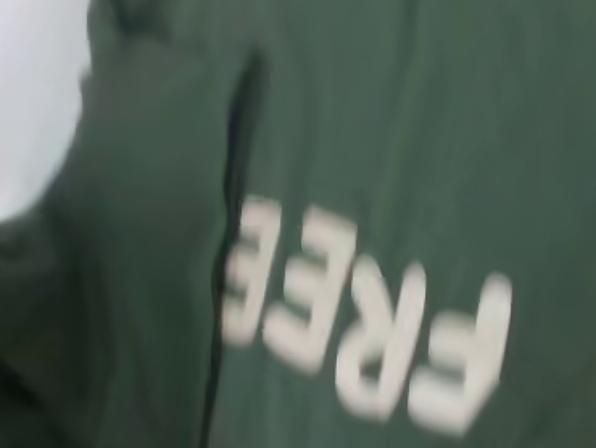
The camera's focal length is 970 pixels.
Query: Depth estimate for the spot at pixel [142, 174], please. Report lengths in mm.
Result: about 477 mm
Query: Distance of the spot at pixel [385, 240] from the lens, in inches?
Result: about 14.3 in
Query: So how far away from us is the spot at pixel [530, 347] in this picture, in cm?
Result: about 30.7 cm
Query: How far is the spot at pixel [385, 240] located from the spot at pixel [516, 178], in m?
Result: about 0.060 m
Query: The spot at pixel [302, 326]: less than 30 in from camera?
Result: yes
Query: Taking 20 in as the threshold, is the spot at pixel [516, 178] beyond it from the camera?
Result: no
